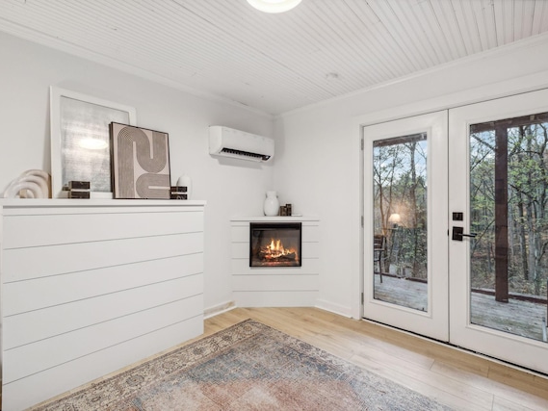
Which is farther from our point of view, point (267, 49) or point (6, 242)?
point (267, 49)

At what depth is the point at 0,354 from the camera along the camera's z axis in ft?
5.99

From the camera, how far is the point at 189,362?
2.11 m

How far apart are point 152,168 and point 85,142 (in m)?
0.52

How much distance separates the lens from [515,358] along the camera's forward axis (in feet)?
6.77

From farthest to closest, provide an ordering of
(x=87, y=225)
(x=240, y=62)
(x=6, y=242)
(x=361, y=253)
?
(x=361, y=253)
(x=240, y=62)
(x=87, y=225)
(x=6, y=242)

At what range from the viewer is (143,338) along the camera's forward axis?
2170 mm

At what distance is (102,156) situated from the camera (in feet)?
7.27

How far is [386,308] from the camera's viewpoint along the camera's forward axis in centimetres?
276

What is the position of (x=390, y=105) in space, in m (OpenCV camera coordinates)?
(1.13, -0.97, 2.70)

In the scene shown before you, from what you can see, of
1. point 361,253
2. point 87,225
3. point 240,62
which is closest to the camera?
point 87,225

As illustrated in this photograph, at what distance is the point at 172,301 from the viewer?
236 centimetres

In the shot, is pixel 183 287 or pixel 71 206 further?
pixel 183 287

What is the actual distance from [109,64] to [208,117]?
1.02m

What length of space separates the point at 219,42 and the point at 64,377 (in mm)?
2515

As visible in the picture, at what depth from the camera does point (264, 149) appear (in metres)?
3.41

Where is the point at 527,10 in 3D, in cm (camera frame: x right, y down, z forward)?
(153, -118, 169)

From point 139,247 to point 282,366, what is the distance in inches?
56.0

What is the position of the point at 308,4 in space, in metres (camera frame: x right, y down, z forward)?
(0.20, -1.19, 1.64)

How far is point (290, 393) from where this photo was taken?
1790mm

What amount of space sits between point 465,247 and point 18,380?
3254mm

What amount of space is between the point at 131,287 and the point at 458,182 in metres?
2.78

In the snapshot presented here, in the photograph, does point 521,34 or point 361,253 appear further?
point 361,253
